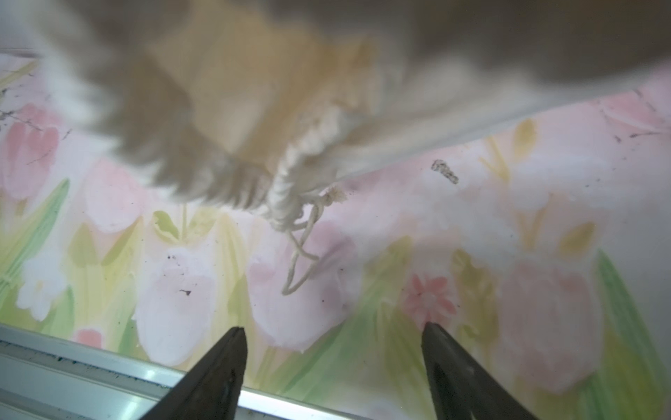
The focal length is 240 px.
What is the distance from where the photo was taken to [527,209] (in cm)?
13.0

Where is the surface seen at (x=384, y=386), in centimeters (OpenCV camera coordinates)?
(2.9, 9.5, 13.1)

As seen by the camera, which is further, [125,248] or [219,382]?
[125,248]

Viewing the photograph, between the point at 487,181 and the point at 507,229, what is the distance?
0.088 ft

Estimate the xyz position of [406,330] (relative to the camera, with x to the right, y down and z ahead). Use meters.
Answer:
(0.042, 0.066, 0.133)

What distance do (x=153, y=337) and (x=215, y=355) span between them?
0.121 metres

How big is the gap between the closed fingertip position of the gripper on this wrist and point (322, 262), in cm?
5.2

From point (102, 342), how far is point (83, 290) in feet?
0.122

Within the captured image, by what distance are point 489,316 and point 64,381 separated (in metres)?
0.280

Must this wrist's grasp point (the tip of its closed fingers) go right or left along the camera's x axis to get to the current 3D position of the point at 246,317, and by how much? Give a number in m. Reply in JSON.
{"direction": "left", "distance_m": 0.054}

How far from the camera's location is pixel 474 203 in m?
0.135

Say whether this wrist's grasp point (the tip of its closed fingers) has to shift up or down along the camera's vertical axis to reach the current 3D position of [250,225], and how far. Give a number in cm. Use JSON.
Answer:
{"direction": "up", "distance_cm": 3.8}

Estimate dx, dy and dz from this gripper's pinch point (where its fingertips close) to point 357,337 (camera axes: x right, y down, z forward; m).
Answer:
(0.014, 0.021, 0.041)

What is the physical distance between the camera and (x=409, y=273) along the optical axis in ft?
0.445

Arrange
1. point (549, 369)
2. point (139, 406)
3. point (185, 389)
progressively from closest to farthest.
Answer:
point (185, 389), point (549, 369), point (139, 406)

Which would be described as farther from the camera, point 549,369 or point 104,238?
point 104,238

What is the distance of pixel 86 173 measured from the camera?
0.178 m

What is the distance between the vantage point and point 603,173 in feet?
0.414

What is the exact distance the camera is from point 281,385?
14.0 centimetres

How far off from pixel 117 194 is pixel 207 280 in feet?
0.311

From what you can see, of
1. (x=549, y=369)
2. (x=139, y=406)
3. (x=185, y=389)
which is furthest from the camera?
(x=139, y=406)

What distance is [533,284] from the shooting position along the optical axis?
0.413 ft

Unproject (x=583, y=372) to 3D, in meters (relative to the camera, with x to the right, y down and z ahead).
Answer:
(0.127, 0.079, 0.118)

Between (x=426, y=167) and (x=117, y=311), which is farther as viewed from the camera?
(x=117, y=311)

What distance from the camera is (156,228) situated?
16.4 cm

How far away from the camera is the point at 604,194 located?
0.411ft

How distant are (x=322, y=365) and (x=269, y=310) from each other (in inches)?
1.69
